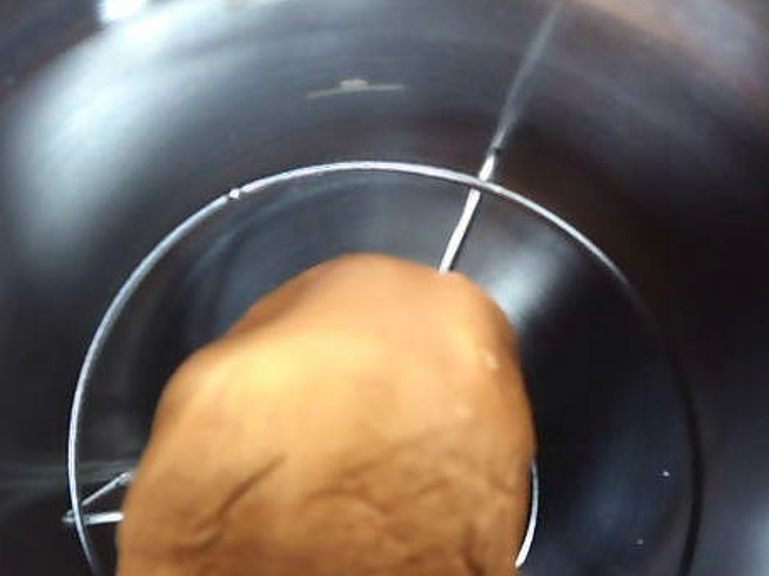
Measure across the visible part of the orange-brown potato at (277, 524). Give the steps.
Real span ≈ 4.5 cm
Edge pixels: (120, 524), (523, 524)
Span in the image = 523 - 120 = 403 px
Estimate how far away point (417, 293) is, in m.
0.09
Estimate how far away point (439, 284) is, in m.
0.10
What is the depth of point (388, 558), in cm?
7.6
